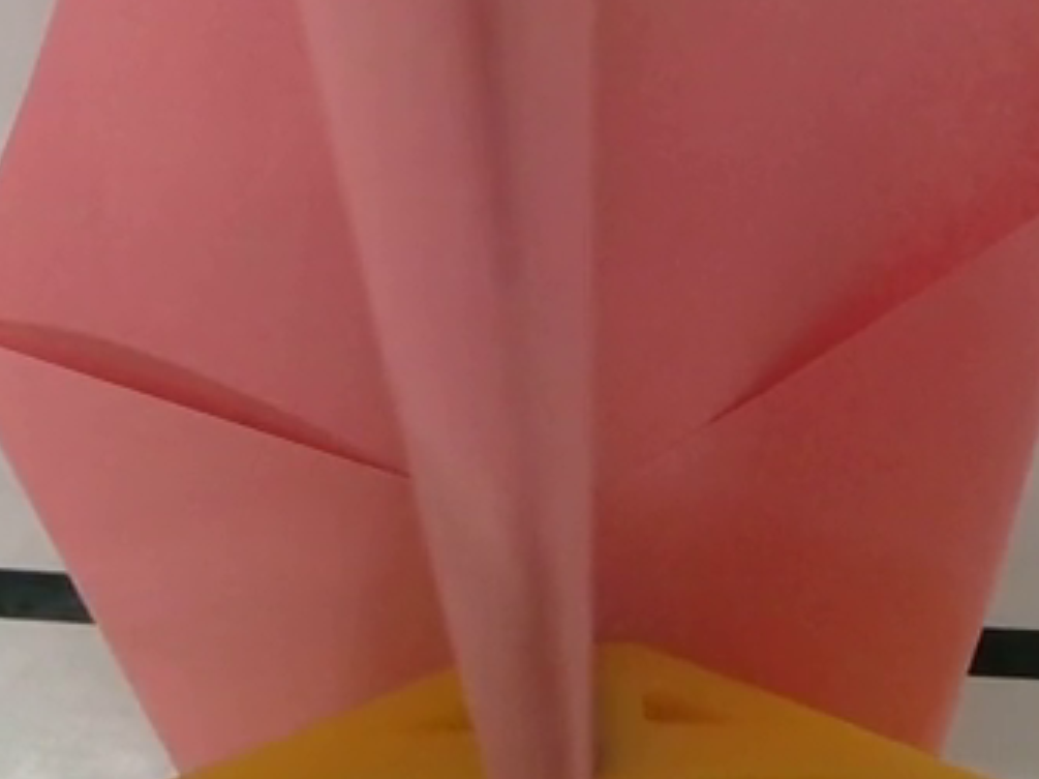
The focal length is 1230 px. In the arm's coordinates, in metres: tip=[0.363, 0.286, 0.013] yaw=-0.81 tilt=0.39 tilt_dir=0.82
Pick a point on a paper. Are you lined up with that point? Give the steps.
Paper: at (541, 221)
Spot straight below the gripper: (562, 710)
Gap right in the image ≈ -0.001 m
Gap up in the image ≈ 0.037 m
Image right, in the arm's axes = (cos(yaw), sin(yaw)) = (cos(-0.81), sin(-0.81)) = (0.689, -0.724)
Image up, in the arm's axes = (-sin(yaw), cos(yaw)) = (0.724, 0.689)
Move = gap right × image right + gap up × image up = -0.001 × (0.689, -0.724) + 0.037 × (0.724, 0.689) = (0.026, 0.026) m
New position = tip + move = (0.363, 0.286) + (0.026, 0.026) = (0.389, 0.312) m
Length of the move = √(0.026² + 0.026²) = 0.037 m
Lined up (within 0.02 m)? 0.037 ≥ 0.02, so no
